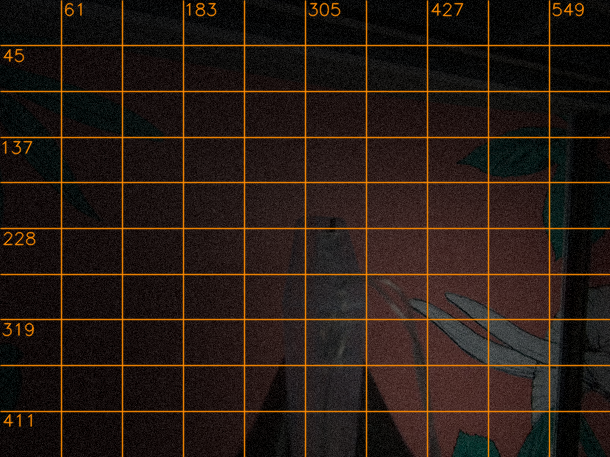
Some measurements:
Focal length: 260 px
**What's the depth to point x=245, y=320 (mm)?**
Around 443 mm.

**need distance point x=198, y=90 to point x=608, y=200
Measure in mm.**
Around 856 mm.

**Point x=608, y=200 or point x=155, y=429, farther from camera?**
Point x=608, y=200.

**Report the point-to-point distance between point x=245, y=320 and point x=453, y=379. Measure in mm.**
Around 469 mm.

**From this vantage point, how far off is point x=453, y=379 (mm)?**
Around 549 mm.

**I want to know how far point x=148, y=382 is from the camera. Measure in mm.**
Around 412 mm.

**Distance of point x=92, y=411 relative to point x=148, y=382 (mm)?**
Around 75 mm.

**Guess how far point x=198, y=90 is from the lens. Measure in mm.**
Around 407 mm.

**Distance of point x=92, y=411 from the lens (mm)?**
Around 397 mm.

